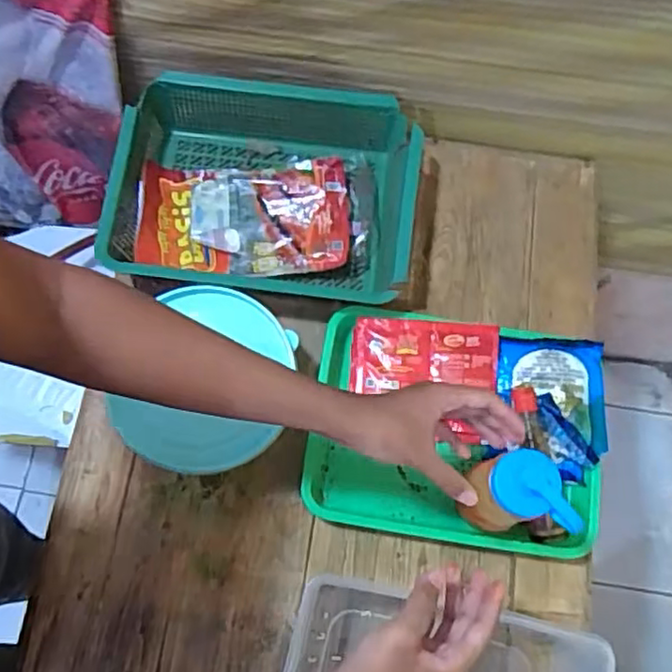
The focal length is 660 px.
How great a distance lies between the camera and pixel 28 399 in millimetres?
1091

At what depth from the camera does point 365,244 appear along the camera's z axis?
2.682 feet

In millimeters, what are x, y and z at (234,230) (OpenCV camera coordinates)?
(-127, -132, 828)

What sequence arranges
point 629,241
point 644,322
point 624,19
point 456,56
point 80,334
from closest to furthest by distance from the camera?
1. point 80,334
2. point 624,19
3. point 456,56
4. point 629,241
5. point 644,322

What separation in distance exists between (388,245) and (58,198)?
2.152 feet

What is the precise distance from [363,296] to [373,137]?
0.252 meters

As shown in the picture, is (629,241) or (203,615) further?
(629,241)

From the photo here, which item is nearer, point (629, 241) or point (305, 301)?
point (305, 301)

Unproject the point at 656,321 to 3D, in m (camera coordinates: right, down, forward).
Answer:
(0.669, -0.030, 1.382)

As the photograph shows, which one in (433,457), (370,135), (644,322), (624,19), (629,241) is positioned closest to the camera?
(433,457)

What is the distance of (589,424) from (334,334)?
1.002 feet

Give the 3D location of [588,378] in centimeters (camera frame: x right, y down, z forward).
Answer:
(28.2, 4.8, 74.1)

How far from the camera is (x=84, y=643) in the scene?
691 mm

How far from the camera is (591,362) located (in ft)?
2.464

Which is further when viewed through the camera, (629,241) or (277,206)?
(629,241)

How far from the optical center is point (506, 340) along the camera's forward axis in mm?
769

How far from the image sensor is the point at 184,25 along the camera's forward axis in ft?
2.555

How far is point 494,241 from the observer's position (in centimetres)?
86.5

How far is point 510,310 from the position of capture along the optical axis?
0.827 metres

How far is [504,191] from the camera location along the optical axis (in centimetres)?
88.3

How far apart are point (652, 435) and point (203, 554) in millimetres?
1217

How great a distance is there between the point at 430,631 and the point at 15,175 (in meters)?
0.967

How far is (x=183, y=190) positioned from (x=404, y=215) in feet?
0.932
